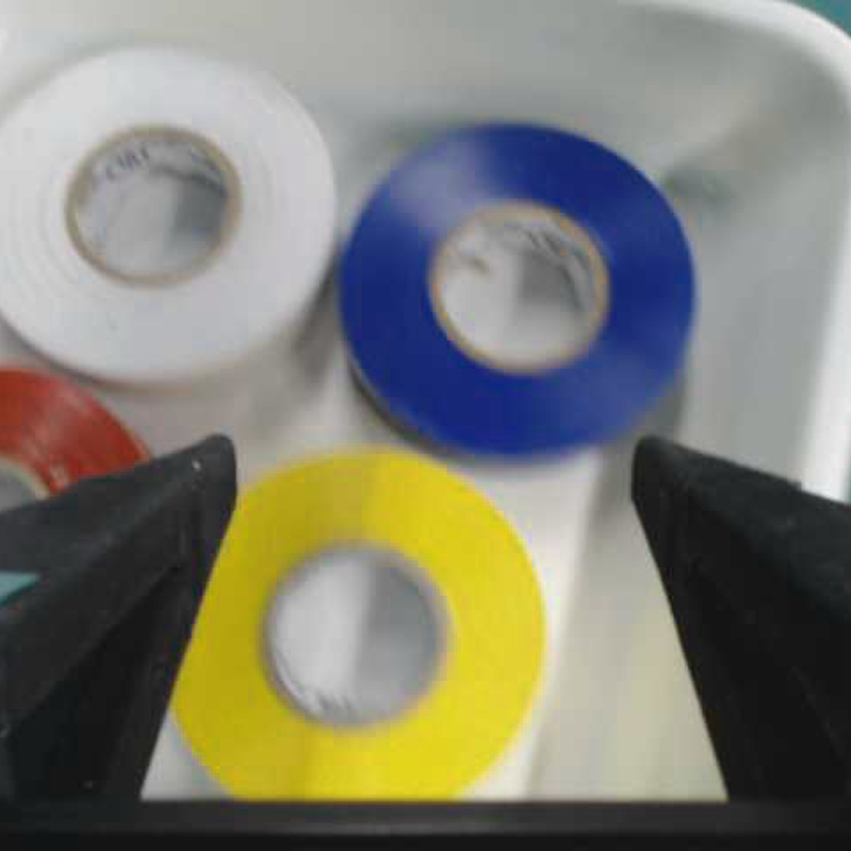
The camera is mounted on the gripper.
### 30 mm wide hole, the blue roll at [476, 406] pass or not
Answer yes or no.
no

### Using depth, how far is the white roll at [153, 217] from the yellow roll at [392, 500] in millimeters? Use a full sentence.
The real-world distance between the white roll at [153, 217] and the yellow roll at [392, 500] is approximately 85 mm.

